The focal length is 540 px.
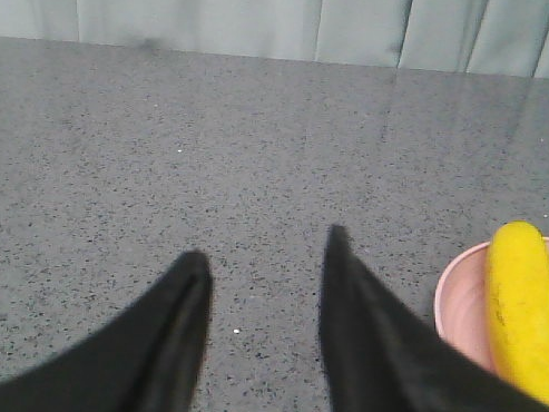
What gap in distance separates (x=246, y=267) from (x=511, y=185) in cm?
27.0

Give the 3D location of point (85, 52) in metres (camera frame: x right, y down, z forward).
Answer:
(-0.245, -0.198, 0.700)

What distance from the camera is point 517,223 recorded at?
36.2cm

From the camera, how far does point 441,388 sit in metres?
0.073

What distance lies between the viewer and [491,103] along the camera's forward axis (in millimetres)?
659

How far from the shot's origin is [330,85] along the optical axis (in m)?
0.670

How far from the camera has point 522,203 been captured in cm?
47.4

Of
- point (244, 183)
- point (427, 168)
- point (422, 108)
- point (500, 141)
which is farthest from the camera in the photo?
point (422, 108)

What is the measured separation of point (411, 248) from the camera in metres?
0.411

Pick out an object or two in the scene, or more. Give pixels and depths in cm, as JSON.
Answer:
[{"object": "banana", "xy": [533, 325], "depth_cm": 29.2}]

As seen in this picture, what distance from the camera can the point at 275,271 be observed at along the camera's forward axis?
1.243 feet

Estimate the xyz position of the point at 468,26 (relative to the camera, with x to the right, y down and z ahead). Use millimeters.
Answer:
(256, -237, 709)

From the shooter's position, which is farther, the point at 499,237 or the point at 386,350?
the point at 499,237

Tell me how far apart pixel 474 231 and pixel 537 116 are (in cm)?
27.7

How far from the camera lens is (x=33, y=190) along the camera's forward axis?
17.24 inches

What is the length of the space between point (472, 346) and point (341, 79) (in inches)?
17.29

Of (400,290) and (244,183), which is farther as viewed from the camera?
(244,183)

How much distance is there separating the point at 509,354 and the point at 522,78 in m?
0.560
